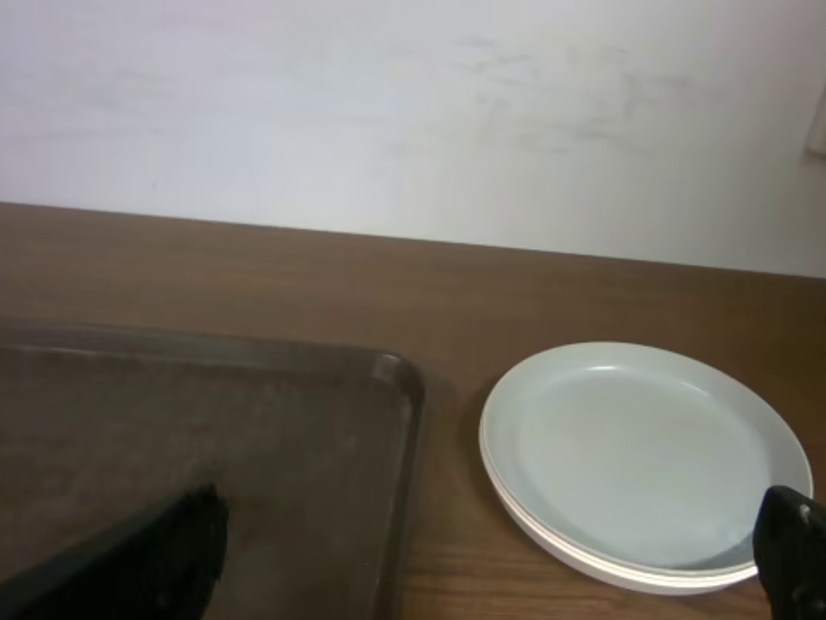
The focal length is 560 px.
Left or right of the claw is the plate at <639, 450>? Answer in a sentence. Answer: In the photo, the plate at <639, 450> is found to the right of the gripper.
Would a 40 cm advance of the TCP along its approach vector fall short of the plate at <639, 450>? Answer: nope
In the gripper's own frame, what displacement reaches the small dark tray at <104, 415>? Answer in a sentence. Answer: In the end effector's frame, the offset from the fingertips to the small dark tray at <104, 415> is 23.5 cm left, 12.9 cm down and 20.6 cm forward.
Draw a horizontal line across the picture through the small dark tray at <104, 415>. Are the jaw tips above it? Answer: Nope.
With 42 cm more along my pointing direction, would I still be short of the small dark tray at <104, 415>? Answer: nope
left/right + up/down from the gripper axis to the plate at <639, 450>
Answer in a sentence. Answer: To center the plate at <639, 450> on the tool axis, the gripper moves 9.6 cm right and 15.9 cm down.
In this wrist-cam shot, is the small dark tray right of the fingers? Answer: nope
